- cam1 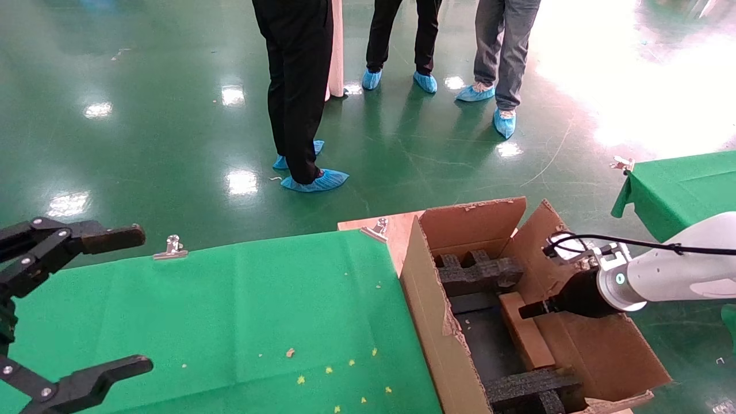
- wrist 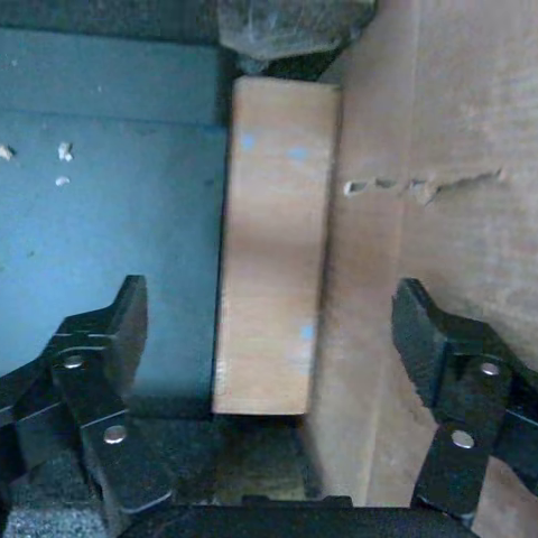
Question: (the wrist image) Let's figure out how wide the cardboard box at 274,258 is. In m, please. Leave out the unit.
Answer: 0.054

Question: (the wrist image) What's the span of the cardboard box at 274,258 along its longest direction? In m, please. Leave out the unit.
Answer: 0.176

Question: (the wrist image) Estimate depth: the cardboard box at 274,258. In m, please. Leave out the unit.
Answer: 0.254

